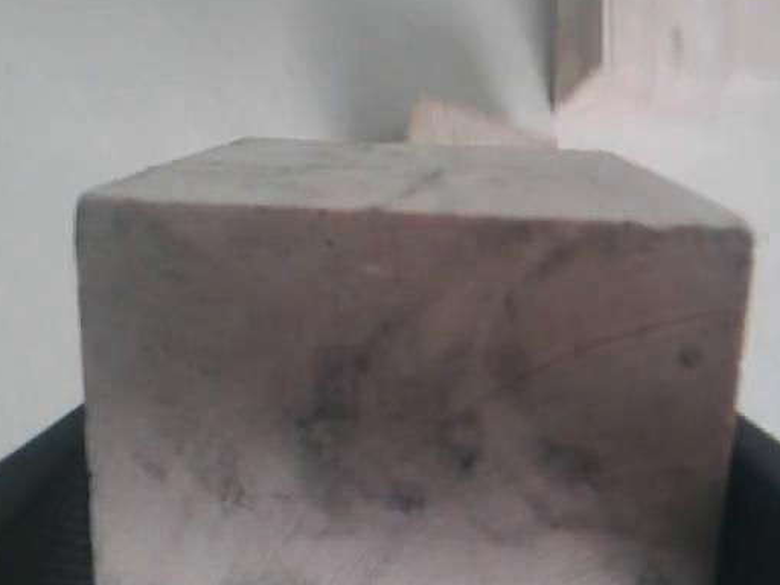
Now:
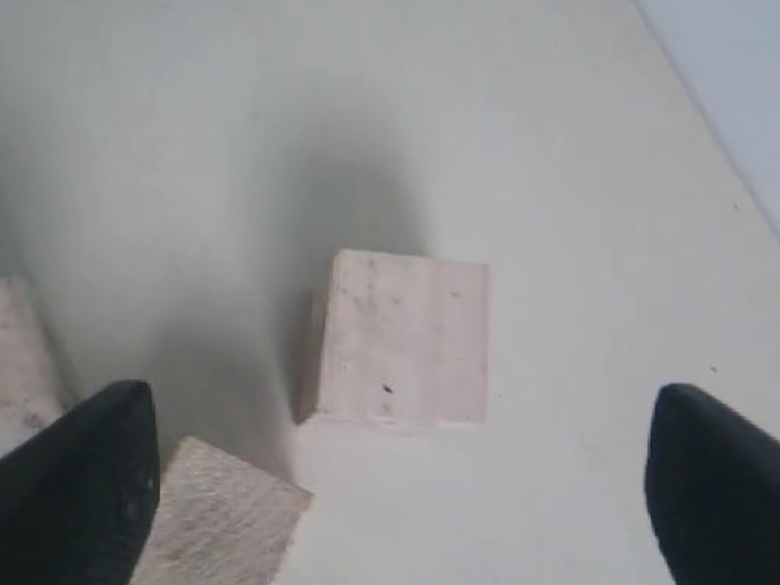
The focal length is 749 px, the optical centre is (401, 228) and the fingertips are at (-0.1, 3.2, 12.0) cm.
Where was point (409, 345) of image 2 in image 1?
out of view
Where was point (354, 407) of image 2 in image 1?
[641, 63]
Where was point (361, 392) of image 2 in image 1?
[648, 43]
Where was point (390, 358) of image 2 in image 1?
out of view
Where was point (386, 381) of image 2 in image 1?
[674, 27]
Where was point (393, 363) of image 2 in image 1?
[681, 3]
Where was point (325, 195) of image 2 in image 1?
out of view
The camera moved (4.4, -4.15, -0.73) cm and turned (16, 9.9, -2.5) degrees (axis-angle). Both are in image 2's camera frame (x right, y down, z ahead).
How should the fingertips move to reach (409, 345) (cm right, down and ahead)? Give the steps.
Same point in image 1: out of view, so can't triangulate
Estimated depth: about 27.1 cm
Right of the camera = (x - centre x) * depth / focal length = (409 - 401) * 27.1 / 749 = 0.3 cm
Down from the camera = (y - centre y) * depth / focal length = (345 - 228) * 27.1 / 749 = 4.2 cm
From the fingertips = (right, down, depth) - fingertips = (0.3, 4.2, 27.1) - (-0.1, 3.2, 12.0) = (0.4, 1.0, 15.1) cm
Between the fingers? no
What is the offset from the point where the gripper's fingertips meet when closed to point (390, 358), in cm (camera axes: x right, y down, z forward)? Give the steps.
Same point in image 1: out of view, so can't triangulate
Estimated depth: about 26.8 cm
Right of the camera = (x - centre x) * depth / focal length = (390 - 401) * 26.8 / 749 = -0.4 cm
Down from the camera = (y - centre y) * depth / focal length = (358 - 228) * 26.8 / 749 = 4.7 cm
From the fingertips = (right, down, depth) - fingertips = (-0.4, 4.7, 26.8) - (-0.1, 3.2, 12.0) = (-0.3, 1.5, 14.8) cm
Between the fingers? no
